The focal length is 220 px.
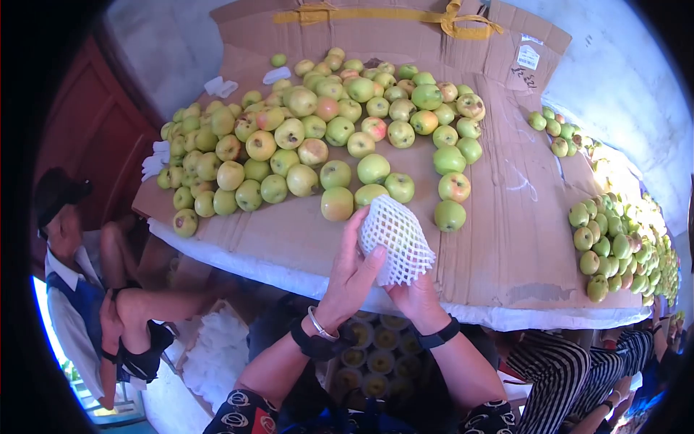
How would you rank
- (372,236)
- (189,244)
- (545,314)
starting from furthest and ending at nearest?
(189,244), (545,314), (372,236)

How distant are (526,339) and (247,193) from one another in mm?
849

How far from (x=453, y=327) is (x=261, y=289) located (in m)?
0.720

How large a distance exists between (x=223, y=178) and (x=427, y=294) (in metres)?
0.402

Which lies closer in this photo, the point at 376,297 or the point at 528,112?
the point at 376,297

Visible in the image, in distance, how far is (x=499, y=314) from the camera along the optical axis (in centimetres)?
35.0

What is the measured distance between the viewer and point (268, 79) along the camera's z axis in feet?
1.880

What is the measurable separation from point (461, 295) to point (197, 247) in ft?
1.837

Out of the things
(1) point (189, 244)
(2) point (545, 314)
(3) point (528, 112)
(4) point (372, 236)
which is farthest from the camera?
(3) point (528, 112)

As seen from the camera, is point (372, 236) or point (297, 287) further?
point (297, 287)

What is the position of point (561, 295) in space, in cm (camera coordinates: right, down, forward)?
(44.4, 16.4, 34.2)

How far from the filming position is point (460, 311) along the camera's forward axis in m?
0.358

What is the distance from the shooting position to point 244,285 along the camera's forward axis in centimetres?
71.5

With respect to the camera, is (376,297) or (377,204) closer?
(377,204)

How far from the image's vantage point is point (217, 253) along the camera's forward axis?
388 millimetres

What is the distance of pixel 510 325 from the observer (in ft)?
1.126

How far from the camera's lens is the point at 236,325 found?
0.501 metres

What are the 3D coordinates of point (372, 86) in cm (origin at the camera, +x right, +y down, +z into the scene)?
(1.1, -33.3, 46.5)

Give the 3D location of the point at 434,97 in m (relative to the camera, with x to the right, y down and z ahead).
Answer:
(0.144, -0.274, 0.410)

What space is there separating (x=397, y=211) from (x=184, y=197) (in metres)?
0.485

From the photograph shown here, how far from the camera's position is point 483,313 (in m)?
0.354

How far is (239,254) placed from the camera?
0.389 m

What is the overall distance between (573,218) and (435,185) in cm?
41.8
